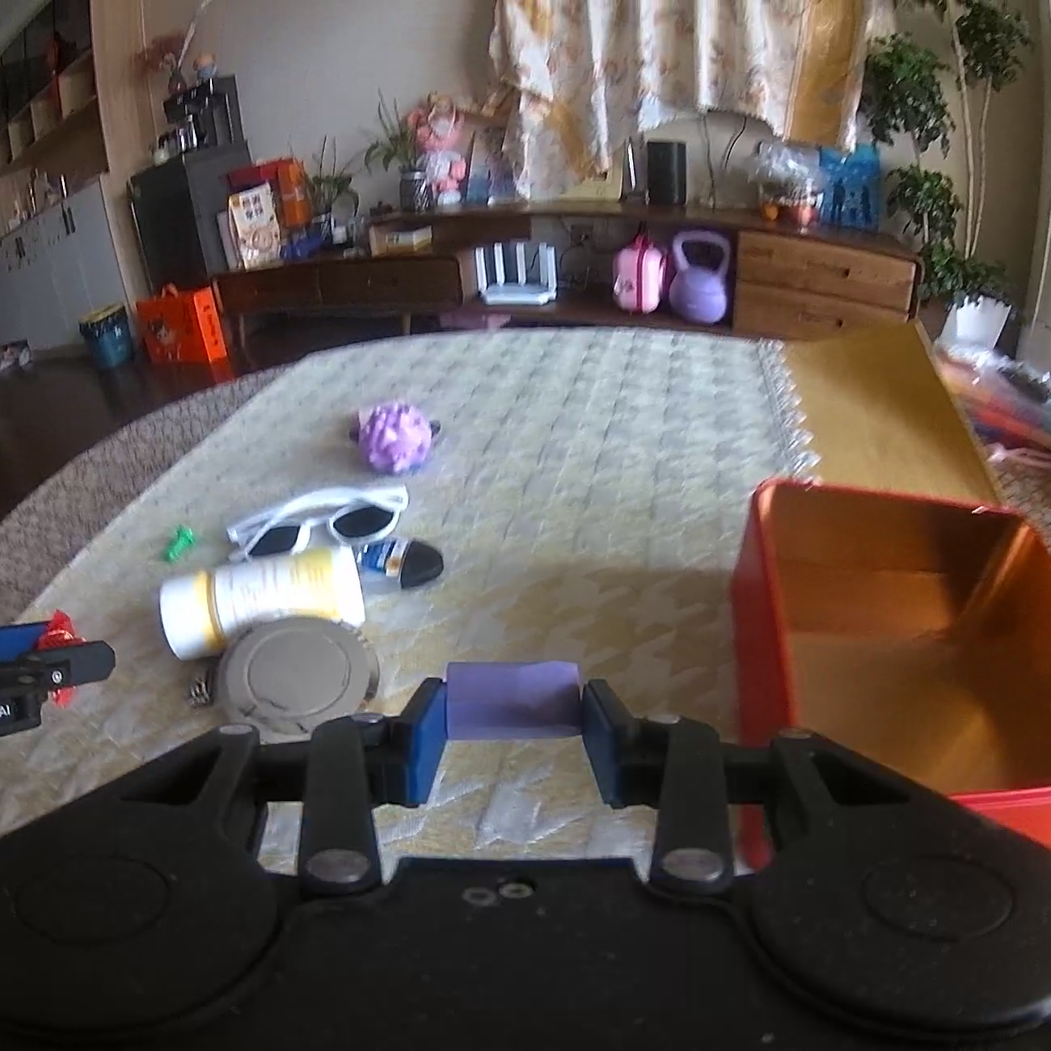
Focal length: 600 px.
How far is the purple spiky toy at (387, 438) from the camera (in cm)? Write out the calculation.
Actual size: about 5.5 cm
Edge pixels: (356, 438), (432, 438)
Size in the image = 432 - 356 = 76 px
Distance from the camera = focal length * actual size / size in the image = 600 * 5.5 / 76 = 43.4 cm
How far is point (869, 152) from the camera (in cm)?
126.6
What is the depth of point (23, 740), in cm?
25.4
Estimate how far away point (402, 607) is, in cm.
32.9
